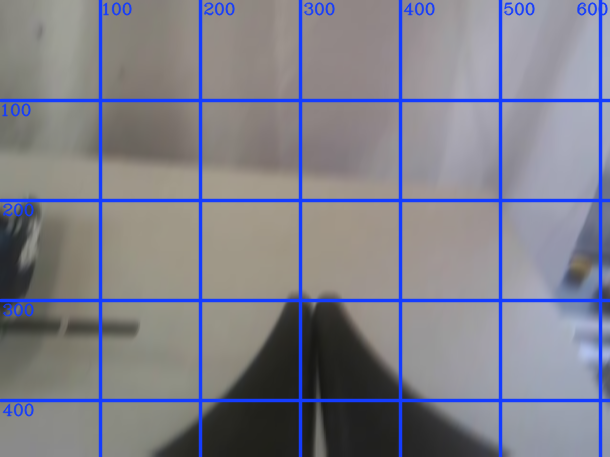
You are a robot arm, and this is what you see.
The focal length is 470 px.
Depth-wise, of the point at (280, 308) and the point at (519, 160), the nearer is the point at (280, 308).
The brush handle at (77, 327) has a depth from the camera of 39 centimeters.
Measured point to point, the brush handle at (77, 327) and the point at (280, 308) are 17 centimeters apart.
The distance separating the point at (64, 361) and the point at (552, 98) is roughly 65 centimeters.
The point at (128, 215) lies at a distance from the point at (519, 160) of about 55 centimeters.
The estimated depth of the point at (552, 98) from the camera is 64 centimeters.
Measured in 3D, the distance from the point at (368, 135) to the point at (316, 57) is 14 centimeters.
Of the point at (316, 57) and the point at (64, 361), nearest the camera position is the point at (64, 361).
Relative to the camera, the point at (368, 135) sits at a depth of 68 centimeters.
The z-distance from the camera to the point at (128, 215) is 55 centimeters.
